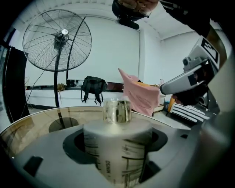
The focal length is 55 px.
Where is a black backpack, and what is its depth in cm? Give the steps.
Location: (92, 86)
Opposite edges: (80, 88), (102, 91)
Size in the image = √((102 − 80)² + (91 − 88)²) = 22 px
Actual size ≈ 40.4 cm
Depth = focal length × actual size / size in the image = 55 × 40.4 / 22 = 101.0 cm
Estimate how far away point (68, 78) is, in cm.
94.2
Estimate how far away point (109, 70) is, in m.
1.21
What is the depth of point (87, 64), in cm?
102.1
